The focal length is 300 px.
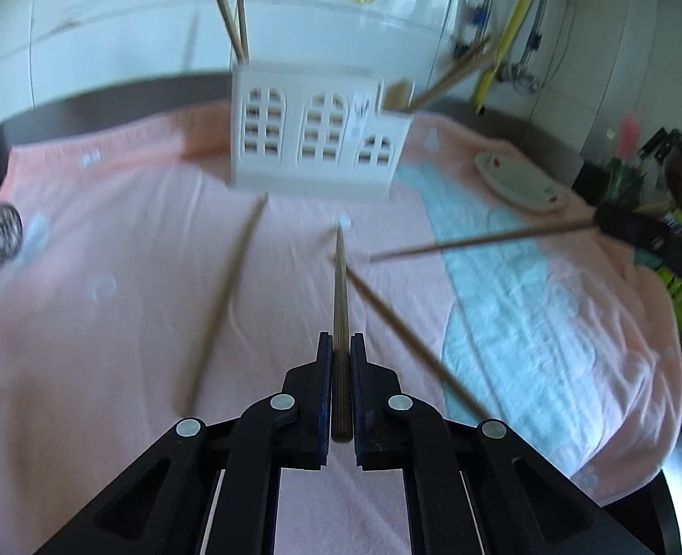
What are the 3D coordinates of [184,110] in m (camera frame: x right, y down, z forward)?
(-0.207, -0.217, 0.318)

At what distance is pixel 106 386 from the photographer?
14.4 cm

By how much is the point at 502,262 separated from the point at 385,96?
237 millimetres

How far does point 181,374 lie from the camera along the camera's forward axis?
167 mm

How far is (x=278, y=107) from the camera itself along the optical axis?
0.256 meters

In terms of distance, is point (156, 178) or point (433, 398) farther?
point (156, 178)

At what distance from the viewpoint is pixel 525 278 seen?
30.1cm

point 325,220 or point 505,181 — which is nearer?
point 325,220

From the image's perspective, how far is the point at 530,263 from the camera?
0.323 metres

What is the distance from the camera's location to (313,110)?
26.2 cm

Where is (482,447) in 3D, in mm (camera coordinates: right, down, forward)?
(34, 42, 60)

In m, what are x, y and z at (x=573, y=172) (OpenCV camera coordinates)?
(0.487, -0.214, 0.470)

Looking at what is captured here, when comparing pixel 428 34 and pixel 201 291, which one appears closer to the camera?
pixel 201 291

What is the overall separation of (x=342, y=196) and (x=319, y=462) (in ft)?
1.006

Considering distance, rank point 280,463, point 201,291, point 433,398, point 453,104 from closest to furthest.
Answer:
point 280,463, point 433,398, point 201,291, point 453,104

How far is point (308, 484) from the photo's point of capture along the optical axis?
13.8cm

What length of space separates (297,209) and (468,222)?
216mm

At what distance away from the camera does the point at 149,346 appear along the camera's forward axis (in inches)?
6.82

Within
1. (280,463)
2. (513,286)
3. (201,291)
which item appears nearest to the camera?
(280,463)

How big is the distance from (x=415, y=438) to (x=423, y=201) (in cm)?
35.2

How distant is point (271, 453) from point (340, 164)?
0.298 meters

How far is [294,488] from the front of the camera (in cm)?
13.5

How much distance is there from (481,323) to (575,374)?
118 millimetres
